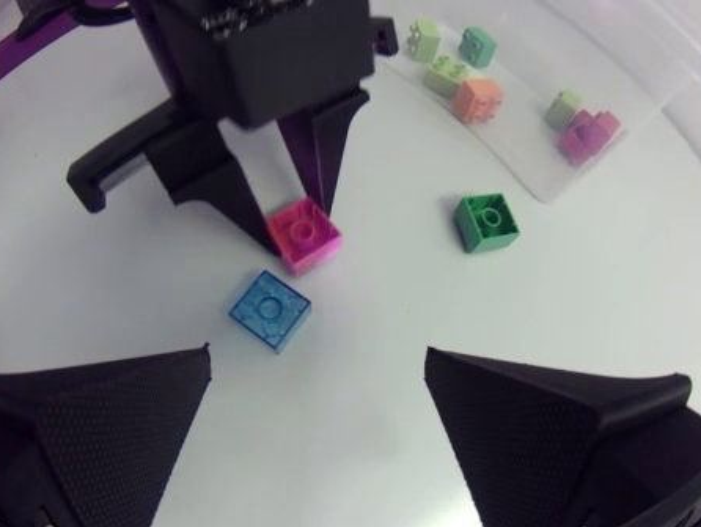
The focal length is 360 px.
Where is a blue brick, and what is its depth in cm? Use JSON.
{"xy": [269, 309], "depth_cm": 18.3}
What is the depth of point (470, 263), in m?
0.215
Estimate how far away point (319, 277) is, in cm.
20.9
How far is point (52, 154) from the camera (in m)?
0.248
